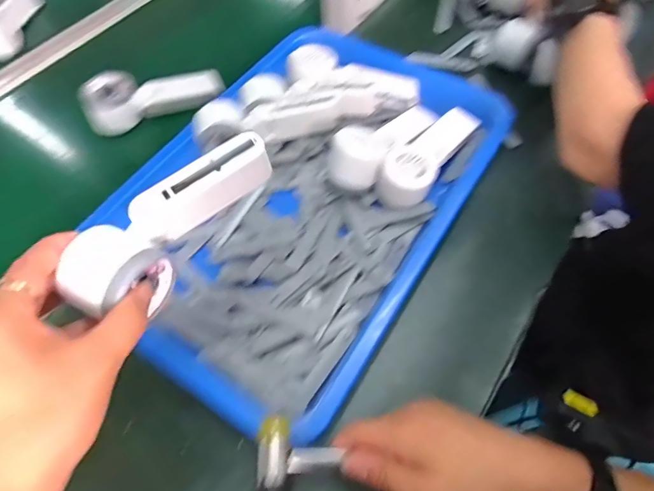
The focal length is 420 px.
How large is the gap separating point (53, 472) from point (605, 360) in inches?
22.58

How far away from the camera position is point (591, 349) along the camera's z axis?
530mm

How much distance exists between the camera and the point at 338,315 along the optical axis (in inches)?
16.17

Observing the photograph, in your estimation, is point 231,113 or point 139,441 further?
point 231,113

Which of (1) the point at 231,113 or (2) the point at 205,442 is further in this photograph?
(1) the point at 231,113

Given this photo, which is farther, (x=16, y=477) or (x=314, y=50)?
(x=314, y=50)

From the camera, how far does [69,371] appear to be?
0.213 m

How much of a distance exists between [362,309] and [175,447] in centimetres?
20.5

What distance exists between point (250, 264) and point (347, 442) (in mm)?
202

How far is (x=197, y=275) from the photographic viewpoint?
17.53 inches

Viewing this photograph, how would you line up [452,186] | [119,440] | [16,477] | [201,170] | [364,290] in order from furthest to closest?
[452,186] → [364,290] → [119,440] → [201,170] → [16,477]

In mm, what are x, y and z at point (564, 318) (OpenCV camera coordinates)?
(302, 93, 538)

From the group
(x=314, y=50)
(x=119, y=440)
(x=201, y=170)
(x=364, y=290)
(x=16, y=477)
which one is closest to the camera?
(x=16, y=477)

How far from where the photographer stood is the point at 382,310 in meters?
0.410

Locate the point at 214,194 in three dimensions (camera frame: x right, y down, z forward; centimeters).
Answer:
(-8.0, -3.6, 30.3)

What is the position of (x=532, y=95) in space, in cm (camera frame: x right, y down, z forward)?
(28.1, -20.6, 57.9)

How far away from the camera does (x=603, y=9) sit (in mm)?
454

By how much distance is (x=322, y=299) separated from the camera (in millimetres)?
416

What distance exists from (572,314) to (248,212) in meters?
0.417

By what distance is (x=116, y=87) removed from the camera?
0.555m

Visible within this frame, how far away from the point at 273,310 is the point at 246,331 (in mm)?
33

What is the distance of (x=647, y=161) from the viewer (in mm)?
347

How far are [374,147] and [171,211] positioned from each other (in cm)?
24.7
